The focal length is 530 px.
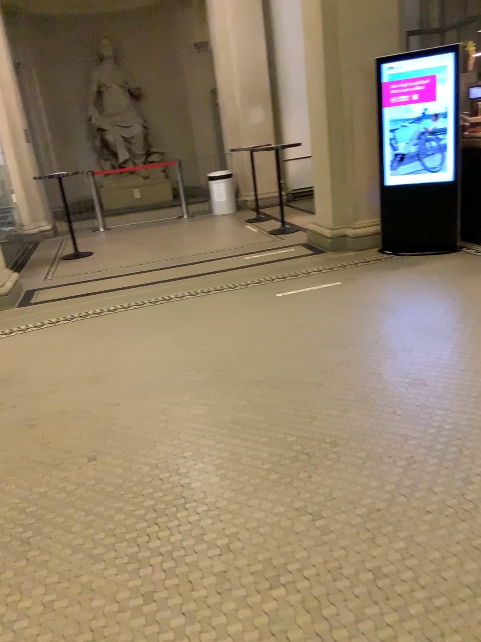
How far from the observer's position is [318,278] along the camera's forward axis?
192 inches

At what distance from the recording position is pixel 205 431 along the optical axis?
258 cm

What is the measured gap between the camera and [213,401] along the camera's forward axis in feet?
9.39

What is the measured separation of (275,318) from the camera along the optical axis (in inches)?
157

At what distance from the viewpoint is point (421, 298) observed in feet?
13.2

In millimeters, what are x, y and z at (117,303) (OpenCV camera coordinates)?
(-1121, -97, 4895)

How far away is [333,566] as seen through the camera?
1.69 meters

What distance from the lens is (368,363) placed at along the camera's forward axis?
10.1 ft

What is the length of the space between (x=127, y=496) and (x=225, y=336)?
5.72 feet

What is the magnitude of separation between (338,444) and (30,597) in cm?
132

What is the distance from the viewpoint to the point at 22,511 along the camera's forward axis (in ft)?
7.07

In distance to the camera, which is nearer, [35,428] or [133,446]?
[133,446]

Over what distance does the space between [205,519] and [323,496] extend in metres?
0.45

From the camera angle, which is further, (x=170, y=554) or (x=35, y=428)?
(x=35, y=428)

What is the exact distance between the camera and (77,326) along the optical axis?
440 centimetres

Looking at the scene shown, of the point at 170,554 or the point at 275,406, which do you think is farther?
the point at 275,406

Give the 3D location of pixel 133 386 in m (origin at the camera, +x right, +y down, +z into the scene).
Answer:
(-0.64, 0.43, 3.17)

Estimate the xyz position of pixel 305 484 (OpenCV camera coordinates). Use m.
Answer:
(0.26, 0.67, 2.10)

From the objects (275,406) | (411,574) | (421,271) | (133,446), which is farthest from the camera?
(421,271)

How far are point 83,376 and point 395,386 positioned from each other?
1.92 m

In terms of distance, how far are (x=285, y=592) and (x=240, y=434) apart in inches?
37.2

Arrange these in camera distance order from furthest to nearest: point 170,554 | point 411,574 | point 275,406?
point 275,406, point 170,554, point 411,574

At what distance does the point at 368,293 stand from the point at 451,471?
236 cm
